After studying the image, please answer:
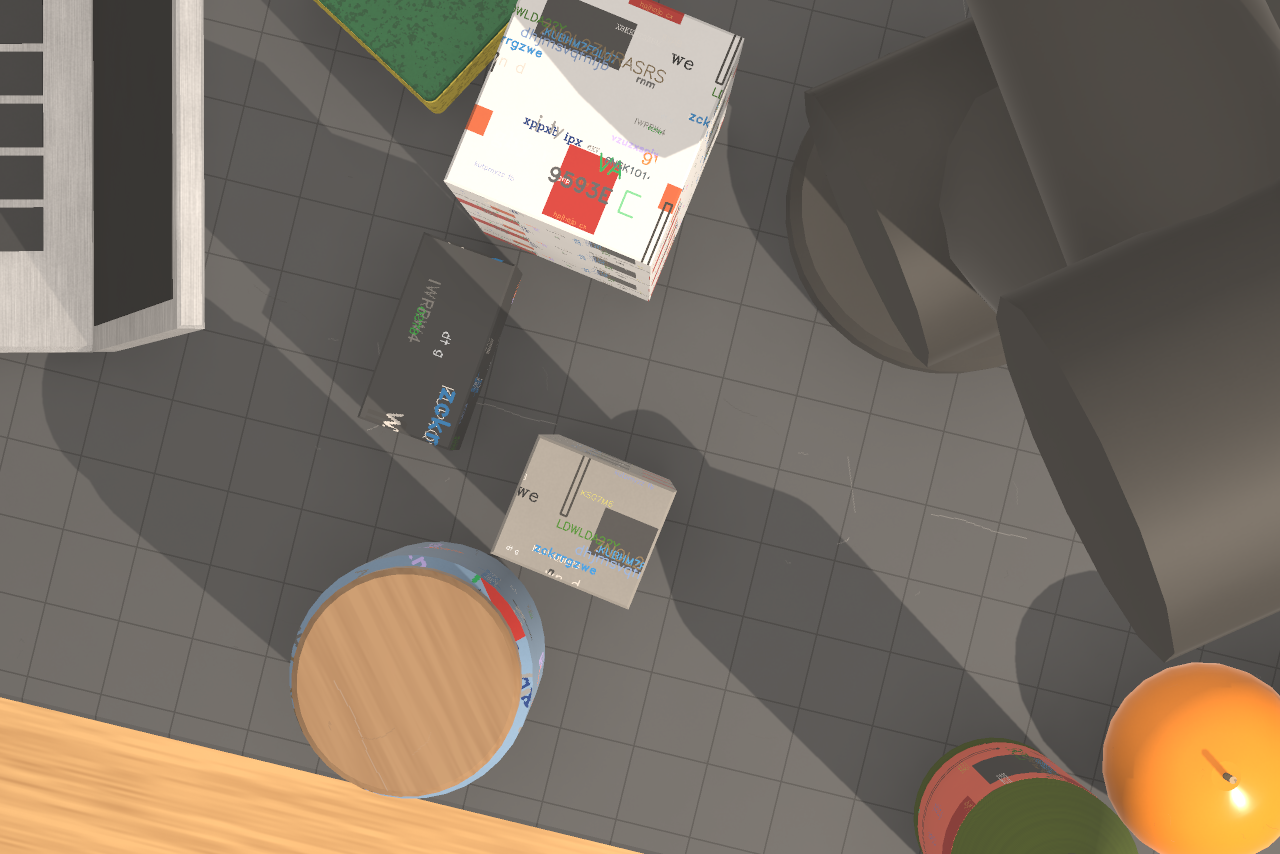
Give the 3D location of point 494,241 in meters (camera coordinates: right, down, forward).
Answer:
(-0.054, -0.069, 0.935)

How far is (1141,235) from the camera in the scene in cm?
57.1

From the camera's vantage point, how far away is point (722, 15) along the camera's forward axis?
93.5cm

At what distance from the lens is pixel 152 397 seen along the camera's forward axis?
0.94m

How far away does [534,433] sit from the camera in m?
0.94

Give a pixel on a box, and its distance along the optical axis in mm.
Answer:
(584, 518), 747 mm

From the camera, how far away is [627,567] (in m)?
0.75

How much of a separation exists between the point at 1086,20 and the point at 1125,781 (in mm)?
358

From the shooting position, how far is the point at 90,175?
0.92 m

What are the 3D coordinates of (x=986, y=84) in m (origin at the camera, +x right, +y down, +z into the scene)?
(0.100, -0.098, 0.724)

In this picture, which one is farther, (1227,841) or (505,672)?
(1227,841)

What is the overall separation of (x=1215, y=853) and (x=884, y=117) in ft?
1.02

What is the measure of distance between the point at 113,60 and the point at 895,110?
28.8cm

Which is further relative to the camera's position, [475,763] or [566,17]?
[475,763]

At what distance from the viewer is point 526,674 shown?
82.2cm

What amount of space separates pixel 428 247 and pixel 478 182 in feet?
0.48

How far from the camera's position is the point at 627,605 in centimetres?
74.7

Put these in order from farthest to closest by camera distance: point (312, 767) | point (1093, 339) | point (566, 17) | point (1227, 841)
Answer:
1. point (312, 767)
2. point (1227, 841)
3. point (566, 17)
4. point (1093, 339)
